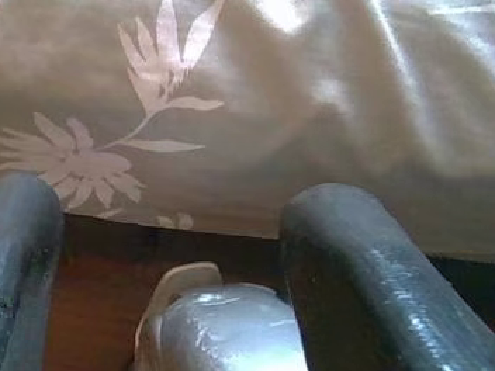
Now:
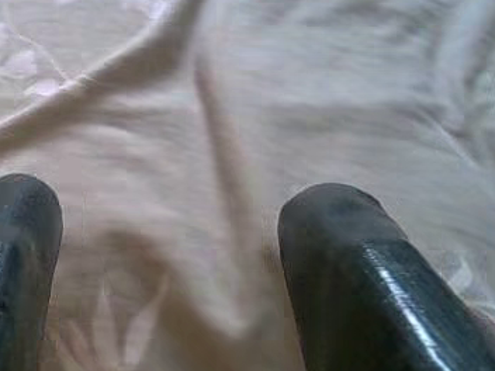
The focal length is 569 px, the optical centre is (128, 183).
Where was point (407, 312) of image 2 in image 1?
on the gripper
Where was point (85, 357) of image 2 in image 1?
[148, 53]
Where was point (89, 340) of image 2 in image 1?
[153, 37]
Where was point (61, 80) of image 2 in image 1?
out of view
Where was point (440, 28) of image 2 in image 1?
out of view
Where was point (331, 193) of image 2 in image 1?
on the gripper
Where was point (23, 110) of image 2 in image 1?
out of view
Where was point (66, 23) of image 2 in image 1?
out of view
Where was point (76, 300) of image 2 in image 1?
out of view
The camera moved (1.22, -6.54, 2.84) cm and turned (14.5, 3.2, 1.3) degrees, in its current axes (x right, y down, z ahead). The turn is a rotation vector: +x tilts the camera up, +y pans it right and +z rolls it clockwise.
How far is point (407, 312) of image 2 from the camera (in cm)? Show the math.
Same point in image 1: it moves with the camera, so can't triangulate
Depth ~ 6.3 cm
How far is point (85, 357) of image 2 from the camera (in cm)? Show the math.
Same point in image 1: (148, 53)
Lens distortion: small
Without the rotation = (148, 53) rotated by (-14.5, -3.2, -1.3) degrees = (115, 199)
Disparity in y = 199 - 357 = -158 px
Pixels from centre = 199 - 183 = 16 px
Depth = (focal length * move down - pixels from centre * move ahead) / disparity = (569 * (-6.54) - 16 * 2.84) / (-158) = (-3721.26 - 45.44) / (-158) = -3766.7 / (-158) = 23.8 cm
